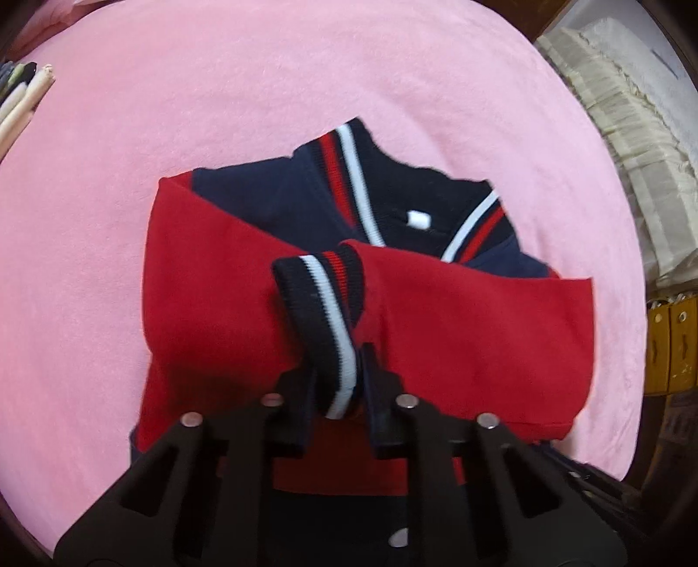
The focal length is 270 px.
Which one is more distant from the lens: the point at (x=386, y=168) or the point at (x=423, y=331)? Reply in plain English.

That would be the point at (x=386, y=168).

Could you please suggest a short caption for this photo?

A robotic-style gripper at work on a folded red and navy jacket.

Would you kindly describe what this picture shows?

A black gripper is over a folded red and navy jacket with striped trim, which lies on a soft pink surface.

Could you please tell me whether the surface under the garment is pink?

Yes, it is pink.

What's the range from the camera to the point at (x=316, y=169) in cm? No need to be exact. Reply in plain English.

The camera is 18 cm from the point at (x=316, y=169).

Quick one: depth of the striped cuff located at (x=323, y=305) in cm? No need to be exact. Reply in plain English.

It's 11 cm away.

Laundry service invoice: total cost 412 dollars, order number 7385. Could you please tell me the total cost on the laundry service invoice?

412 dollars

